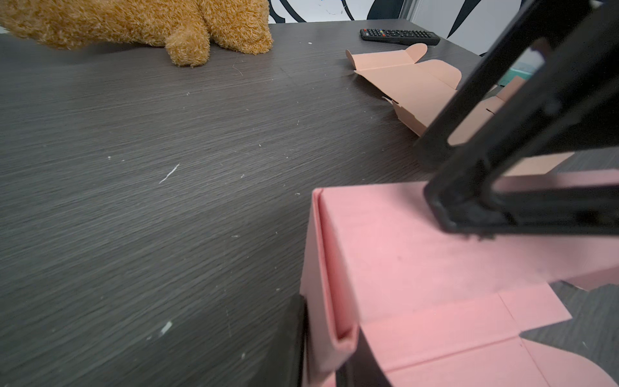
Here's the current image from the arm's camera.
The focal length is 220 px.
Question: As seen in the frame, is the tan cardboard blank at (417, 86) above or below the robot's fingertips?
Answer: above

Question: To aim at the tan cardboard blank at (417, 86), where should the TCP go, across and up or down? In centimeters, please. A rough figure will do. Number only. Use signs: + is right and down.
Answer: [17, -6]

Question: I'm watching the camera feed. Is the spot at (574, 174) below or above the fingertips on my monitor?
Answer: above

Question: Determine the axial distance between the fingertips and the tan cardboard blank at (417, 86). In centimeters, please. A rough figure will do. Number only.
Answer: 33

